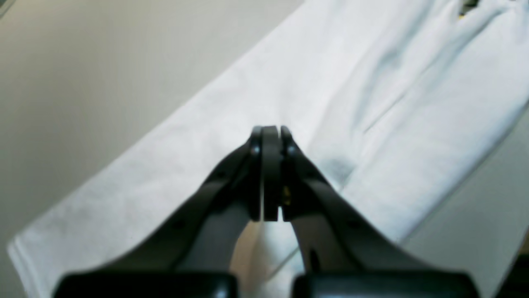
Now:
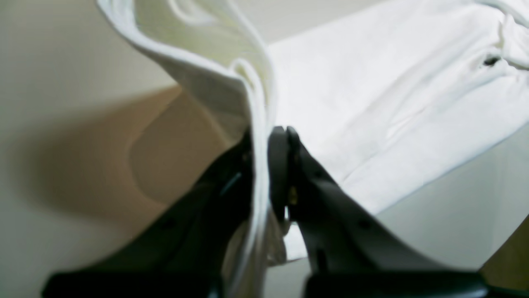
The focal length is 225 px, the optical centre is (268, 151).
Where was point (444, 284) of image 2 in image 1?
on the gripper
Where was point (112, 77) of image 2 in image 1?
[21, 183]
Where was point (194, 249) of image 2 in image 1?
on the gripper
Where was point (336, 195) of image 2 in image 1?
on the gripper
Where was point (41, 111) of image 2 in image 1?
out of view
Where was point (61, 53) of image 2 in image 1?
out of view
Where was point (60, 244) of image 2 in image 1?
out of view
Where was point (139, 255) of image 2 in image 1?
on the gripper
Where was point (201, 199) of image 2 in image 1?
on the gripper
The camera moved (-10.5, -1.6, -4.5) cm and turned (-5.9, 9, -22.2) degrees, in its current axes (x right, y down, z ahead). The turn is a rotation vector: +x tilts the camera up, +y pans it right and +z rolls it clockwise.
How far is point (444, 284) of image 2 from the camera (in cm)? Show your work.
Same point in image 1: it moves with the camera, so can't triangulate
Estimated depth ~ 3.9 cm
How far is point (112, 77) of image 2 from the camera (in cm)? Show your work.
Same point in image 1: (21, 183)
Lens distortion: too large to triangulate
Estimated depth ~ 21.1 cm
